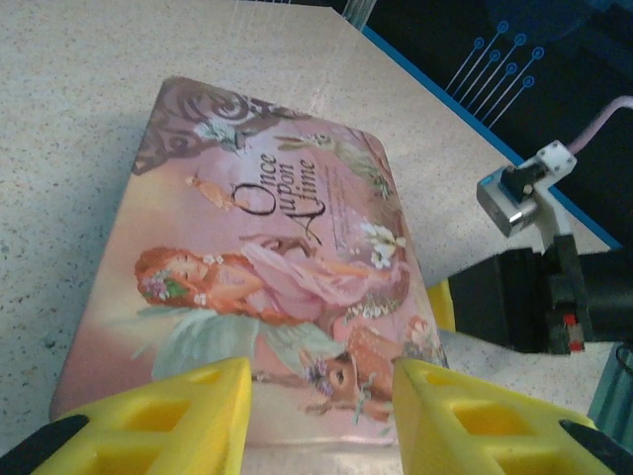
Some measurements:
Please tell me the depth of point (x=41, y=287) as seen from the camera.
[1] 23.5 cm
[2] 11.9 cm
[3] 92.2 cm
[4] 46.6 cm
[1] 23.5 cm
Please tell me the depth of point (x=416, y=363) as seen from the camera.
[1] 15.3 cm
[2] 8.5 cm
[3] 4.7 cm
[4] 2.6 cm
[2] 8.5 cm
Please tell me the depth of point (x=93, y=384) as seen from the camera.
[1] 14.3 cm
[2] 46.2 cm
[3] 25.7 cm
[1] 14.3 cm
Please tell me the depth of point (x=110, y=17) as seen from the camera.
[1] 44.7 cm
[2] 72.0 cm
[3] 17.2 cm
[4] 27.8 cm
[1] 44.7 cm
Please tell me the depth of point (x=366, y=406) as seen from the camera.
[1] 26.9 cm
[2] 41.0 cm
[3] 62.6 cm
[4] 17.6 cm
[4] 17.6 cm
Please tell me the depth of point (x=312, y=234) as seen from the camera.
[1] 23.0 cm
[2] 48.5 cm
[1] 23.0 cm
